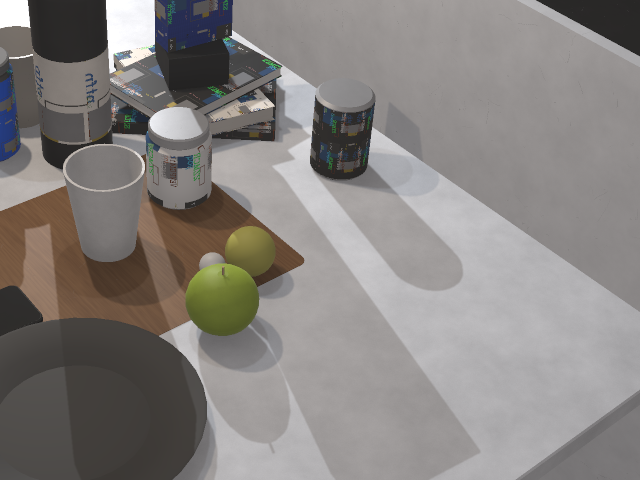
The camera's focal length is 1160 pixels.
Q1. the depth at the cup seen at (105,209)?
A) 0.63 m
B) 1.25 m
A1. B

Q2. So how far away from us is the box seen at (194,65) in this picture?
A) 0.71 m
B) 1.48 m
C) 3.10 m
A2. B

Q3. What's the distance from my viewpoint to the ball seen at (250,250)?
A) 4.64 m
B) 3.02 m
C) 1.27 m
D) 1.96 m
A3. C

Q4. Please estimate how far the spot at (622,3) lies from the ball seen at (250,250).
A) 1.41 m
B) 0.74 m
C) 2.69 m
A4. C

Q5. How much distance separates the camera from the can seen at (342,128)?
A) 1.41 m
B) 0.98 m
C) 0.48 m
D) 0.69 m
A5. A

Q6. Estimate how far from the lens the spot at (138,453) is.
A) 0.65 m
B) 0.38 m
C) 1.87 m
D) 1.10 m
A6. D

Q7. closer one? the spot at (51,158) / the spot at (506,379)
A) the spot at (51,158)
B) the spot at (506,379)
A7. B

